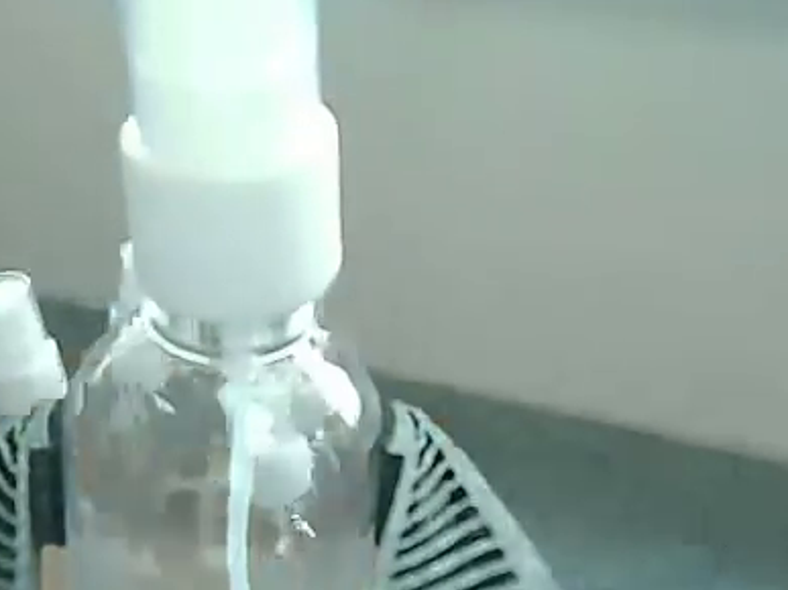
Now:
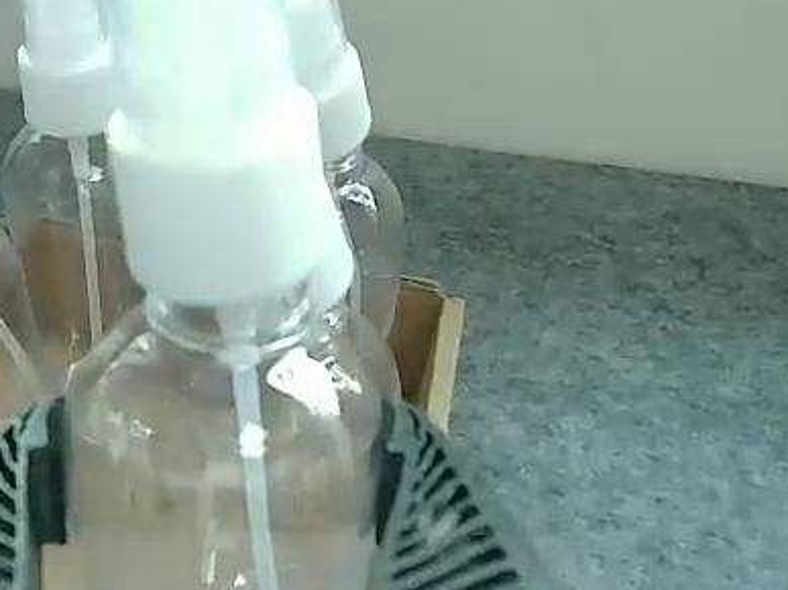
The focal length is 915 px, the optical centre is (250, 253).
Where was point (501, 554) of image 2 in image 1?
on the gripper
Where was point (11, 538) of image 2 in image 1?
on the gripper
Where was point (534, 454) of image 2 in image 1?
out of view
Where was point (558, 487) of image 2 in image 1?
out of view
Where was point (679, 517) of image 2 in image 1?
out of view
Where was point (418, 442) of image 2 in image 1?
on the gripper
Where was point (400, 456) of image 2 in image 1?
on the gripper
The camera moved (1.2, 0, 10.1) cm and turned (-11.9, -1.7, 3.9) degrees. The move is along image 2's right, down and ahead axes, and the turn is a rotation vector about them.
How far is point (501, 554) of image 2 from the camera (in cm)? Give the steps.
Same point in image 1: it moves with the camera, so can't triangulate
Estimated depth ≈ 9.4 cm
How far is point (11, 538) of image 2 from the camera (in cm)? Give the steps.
Same point in image 1: it moves with the camera, so can't triangulate
Estimated depth ≈ 9.9 cm
